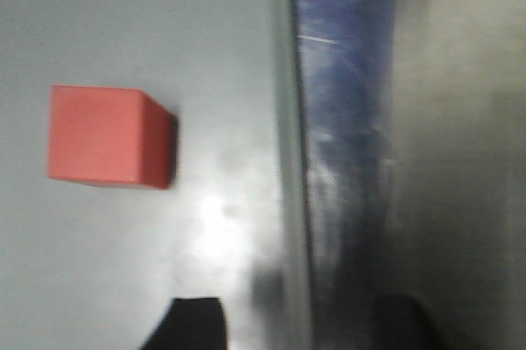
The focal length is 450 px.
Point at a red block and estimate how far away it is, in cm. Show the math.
Position in the image: (111, 135)
Opposite edges: (108, 185), (113, 88)
Size in the image = √((113 − 108)² + (185 − 88)²) = 97 px
True size ≈ 3.7 cm
Depth = focal length × true size ÷ size in the image = 450 × 3.7 ÷ 97 = 17.2 cm
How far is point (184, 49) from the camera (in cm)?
20.5
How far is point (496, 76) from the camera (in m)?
0.198
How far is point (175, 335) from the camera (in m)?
0.093
